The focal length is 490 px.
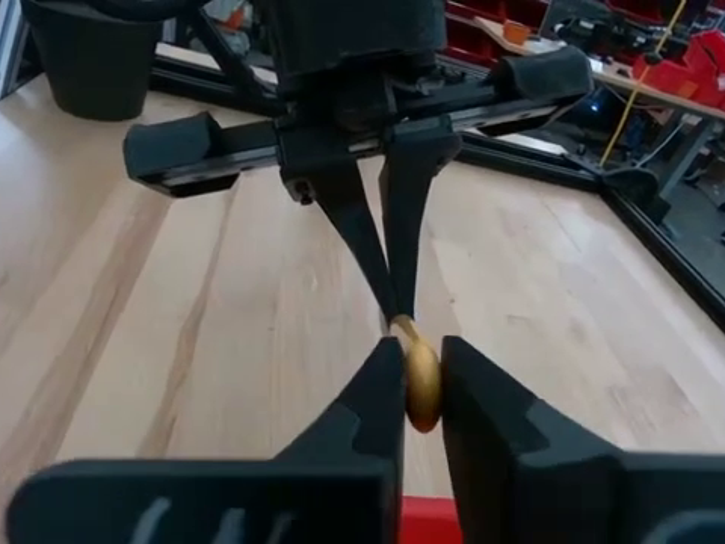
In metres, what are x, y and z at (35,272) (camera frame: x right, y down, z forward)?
(-0.198, 0.000, 0.297)

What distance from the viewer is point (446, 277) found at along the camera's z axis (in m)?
0.413

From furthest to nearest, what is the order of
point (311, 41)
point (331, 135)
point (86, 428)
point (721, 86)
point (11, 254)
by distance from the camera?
point (721, 86) > point (11, 254) > point (86, 428) > point (331, 135) > point (311, 41)

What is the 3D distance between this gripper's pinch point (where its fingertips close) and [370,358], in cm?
1.9

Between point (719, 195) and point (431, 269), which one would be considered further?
point (719, 195)

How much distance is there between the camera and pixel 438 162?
0.639 ft

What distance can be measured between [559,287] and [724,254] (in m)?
2.899

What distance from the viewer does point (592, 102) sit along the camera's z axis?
2.881m

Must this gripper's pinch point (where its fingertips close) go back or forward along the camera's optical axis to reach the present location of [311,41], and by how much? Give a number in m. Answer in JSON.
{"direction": "forward", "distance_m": 0.056}

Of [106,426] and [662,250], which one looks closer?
[106,426]

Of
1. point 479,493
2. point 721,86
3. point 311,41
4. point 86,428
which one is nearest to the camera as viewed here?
point 479,493

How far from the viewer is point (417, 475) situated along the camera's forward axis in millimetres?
256

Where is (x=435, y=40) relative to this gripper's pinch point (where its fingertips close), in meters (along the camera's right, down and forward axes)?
(0.014, -0.100, 0.062)

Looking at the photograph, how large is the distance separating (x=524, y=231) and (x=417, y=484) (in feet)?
1.115

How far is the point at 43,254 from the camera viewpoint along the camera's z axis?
0.310m

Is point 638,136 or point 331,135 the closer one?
point 331,135

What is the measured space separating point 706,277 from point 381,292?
0.475m

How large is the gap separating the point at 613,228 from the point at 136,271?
530 millimetres

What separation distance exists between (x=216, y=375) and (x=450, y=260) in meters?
0.238

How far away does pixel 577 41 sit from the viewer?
88.35 inches

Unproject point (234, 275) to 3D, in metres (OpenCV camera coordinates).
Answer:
(-0.089, 0.003, 0.343)

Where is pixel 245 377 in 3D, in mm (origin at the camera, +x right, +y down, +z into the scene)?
(-66, 59, 278)

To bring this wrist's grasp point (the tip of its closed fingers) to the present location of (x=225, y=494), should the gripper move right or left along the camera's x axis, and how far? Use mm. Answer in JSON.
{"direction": "left", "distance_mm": 22}

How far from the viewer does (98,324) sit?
11.00 inches

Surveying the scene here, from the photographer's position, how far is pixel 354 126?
0.609 feet

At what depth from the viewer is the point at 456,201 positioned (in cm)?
53.1

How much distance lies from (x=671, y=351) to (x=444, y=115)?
350 millimetres
